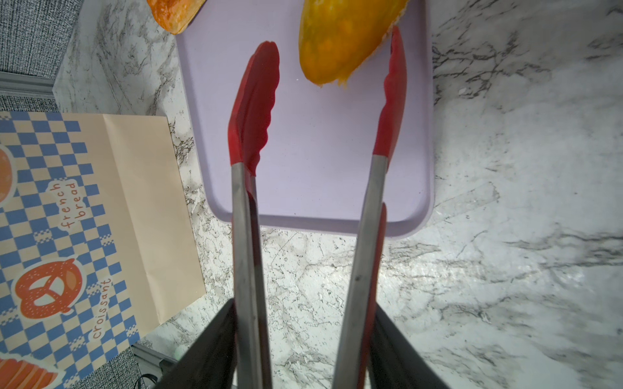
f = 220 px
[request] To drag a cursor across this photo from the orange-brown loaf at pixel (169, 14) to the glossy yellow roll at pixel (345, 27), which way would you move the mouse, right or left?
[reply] Right.
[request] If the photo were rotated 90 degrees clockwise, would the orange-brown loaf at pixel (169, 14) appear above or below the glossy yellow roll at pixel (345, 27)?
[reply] Above.
